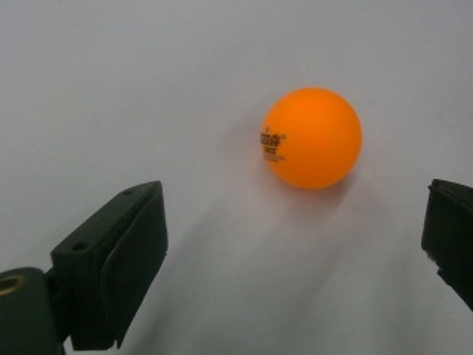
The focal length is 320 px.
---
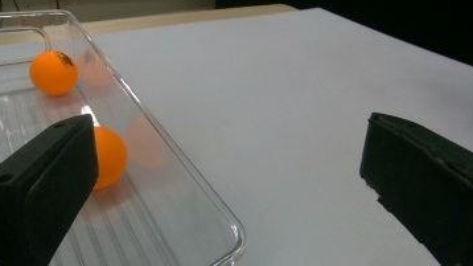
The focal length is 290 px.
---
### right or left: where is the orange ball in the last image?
left

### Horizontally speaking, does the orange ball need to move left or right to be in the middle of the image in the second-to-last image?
left

